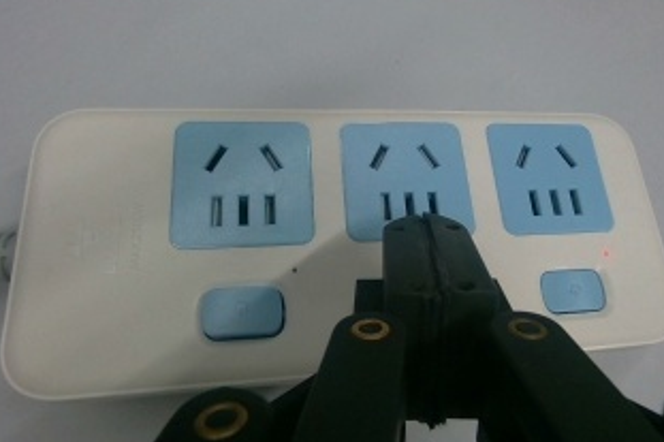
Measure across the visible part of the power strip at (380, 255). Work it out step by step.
True size ≈ 16.5 cm
Edges: (18, 255), (662, 255)
Size in pixels = 662 - 18 = 644 px
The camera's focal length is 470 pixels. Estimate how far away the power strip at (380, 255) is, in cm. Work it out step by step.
Distance = focal length · true size / size in pixels = 470 · 16.5 / 644 = 12.0 cm
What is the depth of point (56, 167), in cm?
11.1
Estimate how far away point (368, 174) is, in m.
0.123
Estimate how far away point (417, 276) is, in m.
0.081
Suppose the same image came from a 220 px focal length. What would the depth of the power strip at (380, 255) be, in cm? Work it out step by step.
Distance = focal length · true size / size in pixels = 220 · 16.5 / 644 = 5.6 cm
